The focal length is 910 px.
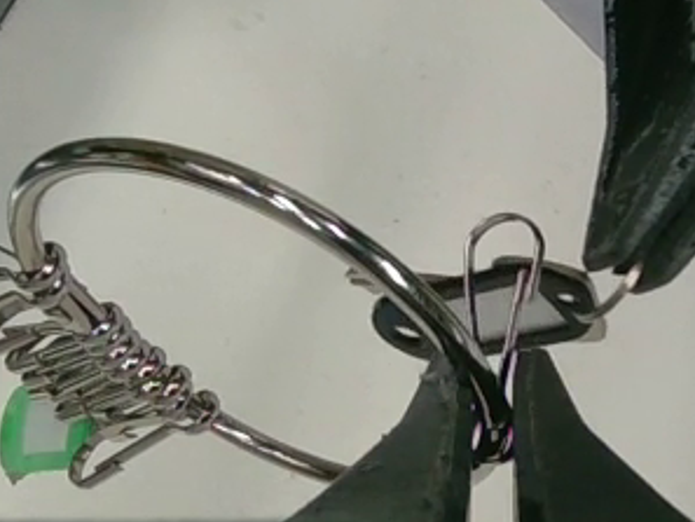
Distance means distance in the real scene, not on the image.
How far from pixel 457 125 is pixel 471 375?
606mm

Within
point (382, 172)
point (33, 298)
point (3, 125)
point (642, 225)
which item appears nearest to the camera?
point (642, 225)

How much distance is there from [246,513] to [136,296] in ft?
0.46

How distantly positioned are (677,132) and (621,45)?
0.03 m

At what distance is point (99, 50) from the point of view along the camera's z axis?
0.54 metres

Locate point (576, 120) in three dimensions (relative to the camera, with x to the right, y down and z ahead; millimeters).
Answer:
(211, -130, 819)

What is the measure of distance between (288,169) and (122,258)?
0.13 metres

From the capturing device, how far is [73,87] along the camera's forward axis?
1.739ft

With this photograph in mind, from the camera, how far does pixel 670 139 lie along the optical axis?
13.7 centimetres

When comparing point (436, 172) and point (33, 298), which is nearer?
point (33, 298)

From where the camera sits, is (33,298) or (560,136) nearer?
(33,298)

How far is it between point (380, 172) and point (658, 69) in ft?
1.67

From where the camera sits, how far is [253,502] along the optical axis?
545 mm

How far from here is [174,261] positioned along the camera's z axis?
1.791ft

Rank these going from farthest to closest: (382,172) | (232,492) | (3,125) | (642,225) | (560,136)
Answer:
(560,136)
(382,172)
(232,492)
(3,125)
(642,225)

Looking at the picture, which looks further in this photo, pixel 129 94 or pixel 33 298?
pixel 129 94

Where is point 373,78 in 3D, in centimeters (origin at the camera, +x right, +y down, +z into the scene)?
(2.0, -13.3, 66.9)

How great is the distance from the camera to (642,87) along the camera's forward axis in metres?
0.15

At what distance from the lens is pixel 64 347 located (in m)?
0.18

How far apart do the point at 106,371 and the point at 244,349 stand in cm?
38.4

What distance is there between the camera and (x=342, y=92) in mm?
649

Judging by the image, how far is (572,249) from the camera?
0.78 metres

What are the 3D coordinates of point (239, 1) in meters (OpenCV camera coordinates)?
(-0.068, -0.169, 0.610)
